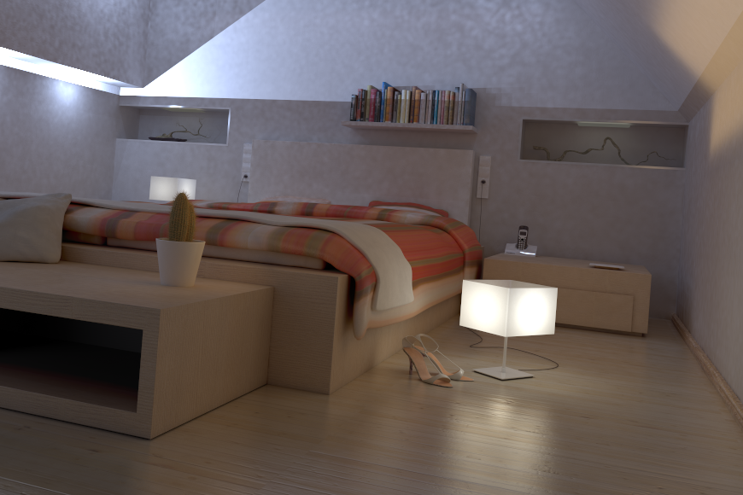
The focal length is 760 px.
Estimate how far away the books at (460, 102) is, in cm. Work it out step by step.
Opposite edges: (461, 83), (461, 125)
Physical size ≈ 28.1 cm
Size in pixels = 125 - 83 = 42 px
Depth = focal length * physical size / size in pixels = 760 * 28.1 / 42 = 508.5 cm
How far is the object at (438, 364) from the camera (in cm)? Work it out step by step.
Opposite edges: (417, 334), (468, 381)
Physical size ≈ 24.6 cm
Size in pixels = sqrt((468 - 417)^2 + (381 - 334)^2) = 69 px
Depth = focal length * physical size / size in pixels = 760 * 24.6 / 69 = 271.0 cm
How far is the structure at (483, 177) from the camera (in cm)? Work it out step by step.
Opposite edges: (485, 155), (482, 199)
Physical size ≈ 29.5 cm
Size in pixels = sqrt((485 - 482)^2 + (199 - 155)^2) = 44 px
Depth = focal length * physical size / size in pixels = 760 * 29.5 / 44 = 509.5 cm
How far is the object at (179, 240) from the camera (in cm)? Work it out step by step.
Opposite edges: (186, 194), (161, 284)
Physical size ≈ 27.5 cm
Size in pixels = sqrt((186 - 161)^2 + (284 - 194)^2) = 93 px
Depth = focal length * physical size / size in pixels = 760 * 27.5 / 93 = 224.7 cm
